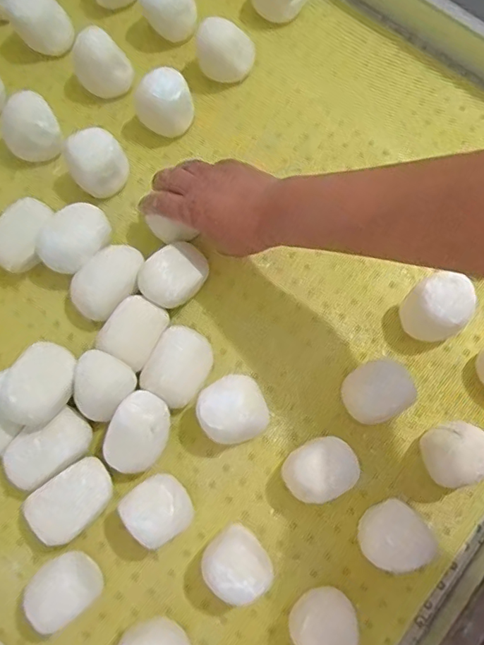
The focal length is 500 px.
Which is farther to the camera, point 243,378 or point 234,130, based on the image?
point 234,130

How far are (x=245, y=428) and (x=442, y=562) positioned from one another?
0.216m

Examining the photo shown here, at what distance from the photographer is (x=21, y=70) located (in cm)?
57.3

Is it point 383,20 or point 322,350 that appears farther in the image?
point 383,20

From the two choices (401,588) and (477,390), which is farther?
(477,390)

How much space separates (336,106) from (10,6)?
14.57 inches

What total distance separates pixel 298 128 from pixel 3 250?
33.9cm

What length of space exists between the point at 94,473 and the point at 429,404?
1.042 ft

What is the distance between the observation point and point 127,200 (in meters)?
0.537

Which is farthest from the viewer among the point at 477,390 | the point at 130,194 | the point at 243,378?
the point at 130,194

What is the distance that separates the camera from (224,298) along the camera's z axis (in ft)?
1.639

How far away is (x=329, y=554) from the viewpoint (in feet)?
1.469

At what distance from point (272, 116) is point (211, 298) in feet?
0.739

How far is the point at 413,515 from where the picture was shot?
0.408m

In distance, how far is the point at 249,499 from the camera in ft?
1.500

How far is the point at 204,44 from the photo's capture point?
53.1 centimetres

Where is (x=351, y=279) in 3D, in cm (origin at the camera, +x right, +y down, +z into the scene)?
(11.2, -4.4, 50.8)

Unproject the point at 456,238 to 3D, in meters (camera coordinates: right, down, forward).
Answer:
(0.133, -0.052, 0.306)

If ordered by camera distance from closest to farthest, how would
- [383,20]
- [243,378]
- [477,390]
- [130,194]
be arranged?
[243,378] → [477,390] → [130,194] → [383,20]

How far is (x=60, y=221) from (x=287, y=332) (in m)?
0.245

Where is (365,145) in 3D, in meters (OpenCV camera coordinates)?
(0.137, -0.197, 0.552)

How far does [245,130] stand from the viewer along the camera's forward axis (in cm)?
55.3

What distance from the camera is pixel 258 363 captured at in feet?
1.588
